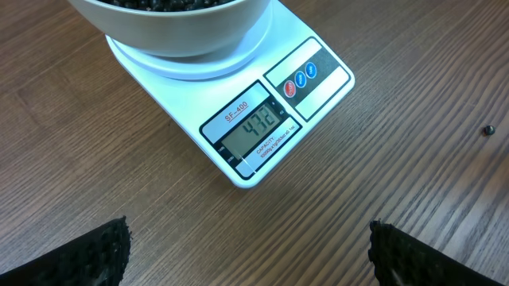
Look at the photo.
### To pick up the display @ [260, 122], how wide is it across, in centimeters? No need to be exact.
I'd say 2 cm.

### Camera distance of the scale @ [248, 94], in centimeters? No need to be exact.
Roughly 21 cm.

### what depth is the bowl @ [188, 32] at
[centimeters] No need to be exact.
About 15 cm.

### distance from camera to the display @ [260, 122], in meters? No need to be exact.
It's 0.21 m away.

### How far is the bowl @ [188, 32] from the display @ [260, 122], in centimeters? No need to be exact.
approx 9 cm

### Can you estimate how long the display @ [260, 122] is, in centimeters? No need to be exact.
I make the display @ [260, 122] about 5 cm.

